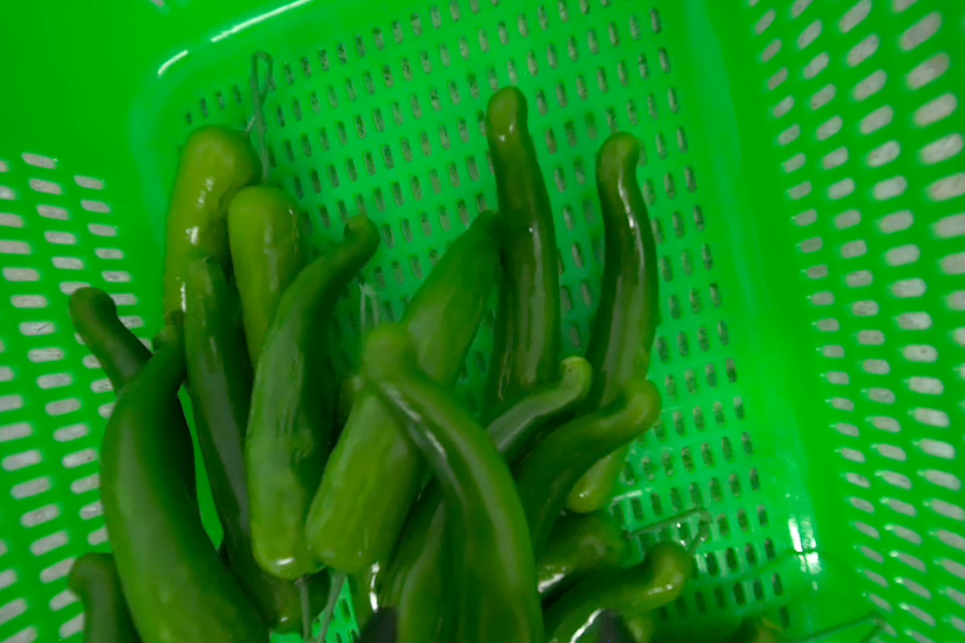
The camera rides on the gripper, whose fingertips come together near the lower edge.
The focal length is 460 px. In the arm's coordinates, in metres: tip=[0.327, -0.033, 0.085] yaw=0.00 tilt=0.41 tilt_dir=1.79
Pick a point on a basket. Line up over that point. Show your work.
Basket: at (947, 313)
Spot straight below the gripper: (529, 512)
Offset right in the picture ≈ 0.091 m
Offset up in the picture ≈ 0.063 m
Picture right, in the arm's axes = (cos(yaw), sin(yaw)) = (cos(0.00), sin(0.00)) = (1.000, 0.000)
Picture up, in the arm's axes = (-sin(yaw), cos(yaw)) = (0.000, 1.000)
Move = offset right × picture right + offset up × picture up = 0.091 × (1.000, 0.000) + 0.063 × (0.000, 1.000) = (0.091, 0.063) m
Goal = tip + move = (0.327, -0.033) + (0.091, 0.063) = (0.418, 0.030) m
Length of the move = √(0.091² + 0.063²) = 0.111 m
Lined up to begin with (within 0.02 m)? 0.111 ≥ 0.02, so no
